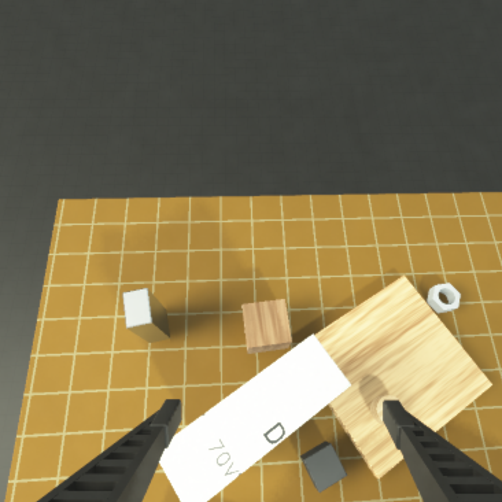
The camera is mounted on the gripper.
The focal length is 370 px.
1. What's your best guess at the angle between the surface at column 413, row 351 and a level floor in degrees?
0
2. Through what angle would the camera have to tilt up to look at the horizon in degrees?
67
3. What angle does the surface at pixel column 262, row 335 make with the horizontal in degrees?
0
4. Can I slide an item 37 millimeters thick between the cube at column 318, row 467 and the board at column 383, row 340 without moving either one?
no
